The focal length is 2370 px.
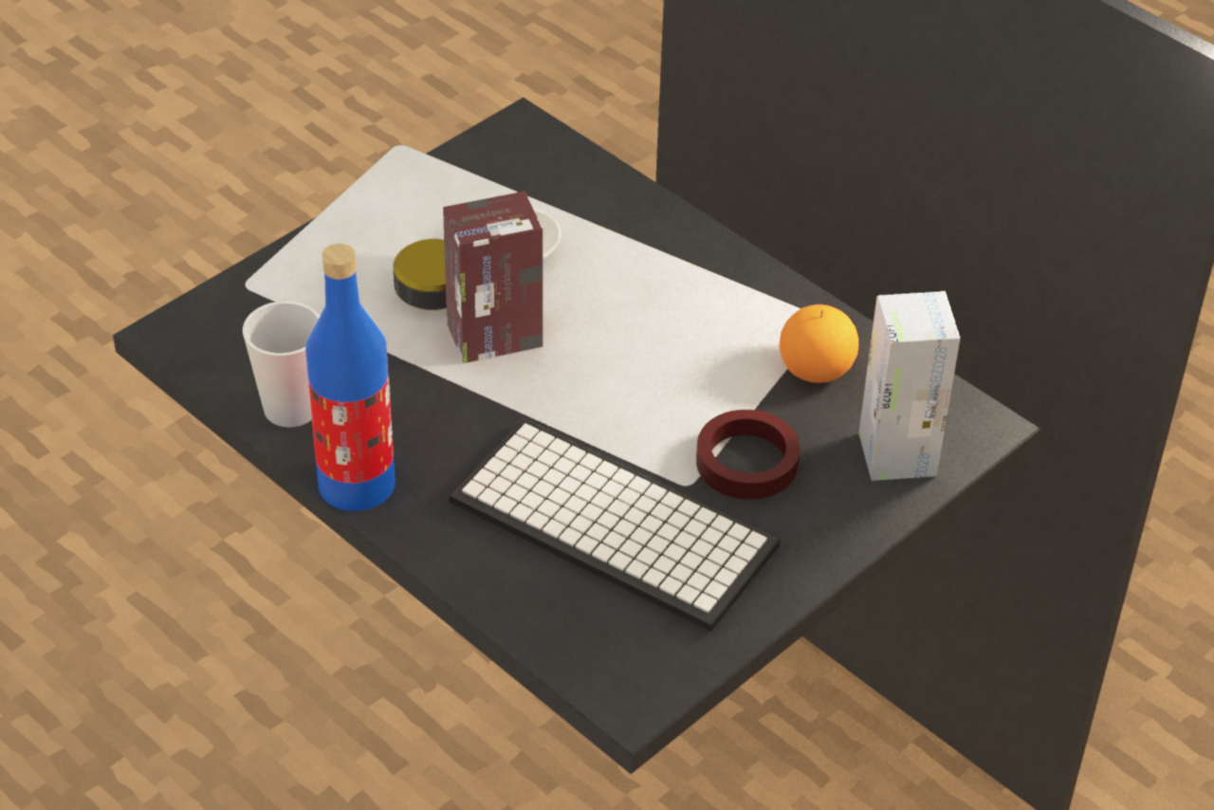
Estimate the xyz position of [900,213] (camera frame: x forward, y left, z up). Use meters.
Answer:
(2.818, -0.349, 0.227)

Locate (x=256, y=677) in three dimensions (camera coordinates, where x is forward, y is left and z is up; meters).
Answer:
(3.368, 0.497, -0.387)

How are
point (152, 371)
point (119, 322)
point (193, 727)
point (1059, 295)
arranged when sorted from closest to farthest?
point (152, 371) < point (1059, 295) < point (193, 727) < point (119, 322)

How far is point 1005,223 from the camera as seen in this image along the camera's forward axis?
2694mm

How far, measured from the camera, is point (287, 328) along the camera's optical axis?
2402mm

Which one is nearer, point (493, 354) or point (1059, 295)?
point (493, 354)

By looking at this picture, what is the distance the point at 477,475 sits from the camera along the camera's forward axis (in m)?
2.348

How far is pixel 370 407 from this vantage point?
2.244 m

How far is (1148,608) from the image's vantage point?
3.493 m

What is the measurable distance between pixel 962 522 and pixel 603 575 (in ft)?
2.906

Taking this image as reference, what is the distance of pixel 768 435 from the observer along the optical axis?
2408 millimetres

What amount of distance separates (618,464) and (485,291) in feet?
0.751

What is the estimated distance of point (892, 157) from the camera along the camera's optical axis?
2.779 meters

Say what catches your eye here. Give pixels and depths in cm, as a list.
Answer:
- can (421, 274): 253.1 cm
- box (494, 276): 241.4 cm

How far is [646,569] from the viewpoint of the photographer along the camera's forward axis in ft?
7.430

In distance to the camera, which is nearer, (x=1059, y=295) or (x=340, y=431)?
(x=340, y=431)

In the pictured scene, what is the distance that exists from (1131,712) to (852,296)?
2.683ft

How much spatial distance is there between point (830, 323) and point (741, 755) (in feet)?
3.376
